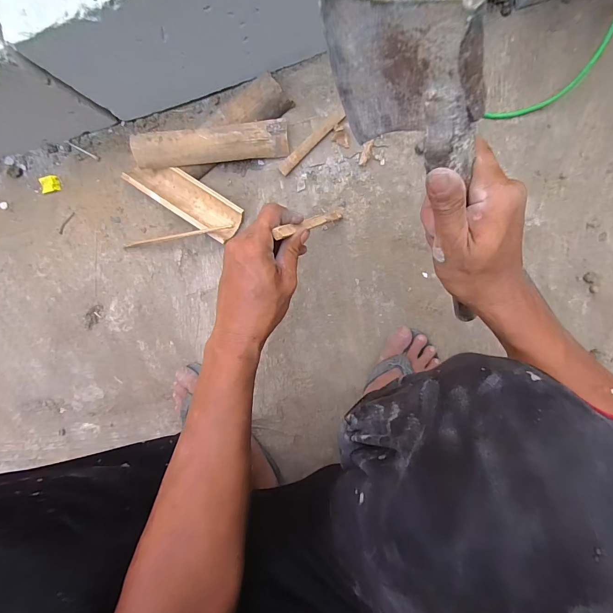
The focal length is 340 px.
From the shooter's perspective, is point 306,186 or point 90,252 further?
point 90,252

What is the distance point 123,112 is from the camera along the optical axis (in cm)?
51.4

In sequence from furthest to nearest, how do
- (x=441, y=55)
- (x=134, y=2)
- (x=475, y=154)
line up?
1. (x=134, y=2)
2. (x=475, y=154)
3. (x=441, y=55)

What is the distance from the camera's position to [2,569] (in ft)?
0.738

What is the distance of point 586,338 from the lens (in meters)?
0.545

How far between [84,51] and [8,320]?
0.492 metres

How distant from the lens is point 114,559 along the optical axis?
11.28 inches

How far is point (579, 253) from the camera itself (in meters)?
0.529

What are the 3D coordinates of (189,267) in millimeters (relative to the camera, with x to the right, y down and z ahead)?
(-199, -66, 567)

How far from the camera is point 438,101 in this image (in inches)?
7.86

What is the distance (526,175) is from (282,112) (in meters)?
0.383

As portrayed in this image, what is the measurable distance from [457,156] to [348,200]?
31.3 cm

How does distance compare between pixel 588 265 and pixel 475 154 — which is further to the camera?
pixel 588 265

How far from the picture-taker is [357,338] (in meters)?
0.560

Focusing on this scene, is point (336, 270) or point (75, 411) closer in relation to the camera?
point (336, 270)

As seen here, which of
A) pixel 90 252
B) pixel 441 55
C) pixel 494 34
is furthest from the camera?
pixel 90 252

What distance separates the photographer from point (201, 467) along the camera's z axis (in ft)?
0.896

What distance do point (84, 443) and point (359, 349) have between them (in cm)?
55.3

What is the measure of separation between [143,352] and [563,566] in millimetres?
631

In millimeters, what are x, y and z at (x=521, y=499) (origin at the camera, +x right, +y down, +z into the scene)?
(76, 68, 121)

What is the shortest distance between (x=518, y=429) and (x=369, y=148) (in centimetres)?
46.2

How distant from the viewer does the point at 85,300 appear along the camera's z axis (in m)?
0.610

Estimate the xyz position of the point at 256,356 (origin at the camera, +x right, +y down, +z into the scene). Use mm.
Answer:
(-47, 46, 317)
